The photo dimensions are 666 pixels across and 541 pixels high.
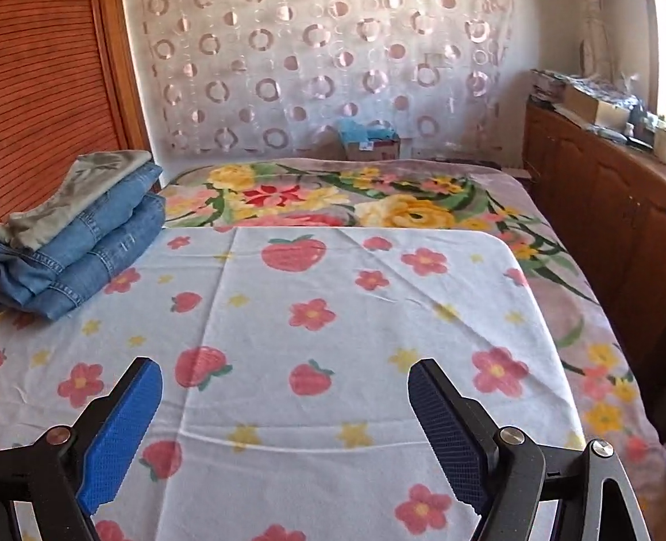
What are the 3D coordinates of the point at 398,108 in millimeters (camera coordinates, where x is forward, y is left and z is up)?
(1990, -410, 950)

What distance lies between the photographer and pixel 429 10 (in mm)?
1614

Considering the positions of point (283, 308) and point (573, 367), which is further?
point (573, 367)

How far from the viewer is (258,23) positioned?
5.654 ft

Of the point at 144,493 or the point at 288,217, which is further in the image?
the point at 288,217

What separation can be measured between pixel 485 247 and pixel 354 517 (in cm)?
42.3

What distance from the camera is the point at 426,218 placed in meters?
1.132

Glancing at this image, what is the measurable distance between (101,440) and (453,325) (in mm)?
378

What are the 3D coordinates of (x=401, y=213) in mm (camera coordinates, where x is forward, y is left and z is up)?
(1159, -224, 182)

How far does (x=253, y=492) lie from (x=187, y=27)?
2360mm

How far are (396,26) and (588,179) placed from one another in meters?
1.292

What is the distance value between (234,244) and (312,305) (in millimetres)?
195

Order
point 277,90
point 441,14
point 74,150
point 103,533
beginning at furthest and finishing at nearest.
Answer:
point 277,90, point 441,14, point 74,150, point 103,533

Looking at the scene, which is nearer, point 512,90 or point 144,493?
point 144,493

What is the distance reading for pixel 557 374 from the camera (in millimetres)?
325

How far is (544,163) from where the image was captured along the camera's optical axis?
1.784 meters

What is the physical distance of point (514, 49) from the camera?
1.671 meters

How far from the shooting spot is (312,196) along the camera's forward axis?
4.158ft

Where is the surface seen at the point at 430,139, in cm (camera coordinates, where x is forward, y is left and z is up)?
(206.5, -61.0, 78.6)

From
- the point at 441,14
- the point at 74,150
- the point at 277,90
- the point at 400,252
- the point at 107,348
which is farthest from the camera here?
the point at 277,90

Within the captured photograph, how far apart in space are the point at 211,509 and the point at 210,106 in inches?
90.35

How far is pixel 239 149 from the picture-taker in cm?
221.8

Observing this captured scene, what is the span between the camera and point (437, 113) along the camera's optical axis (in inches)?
77.66
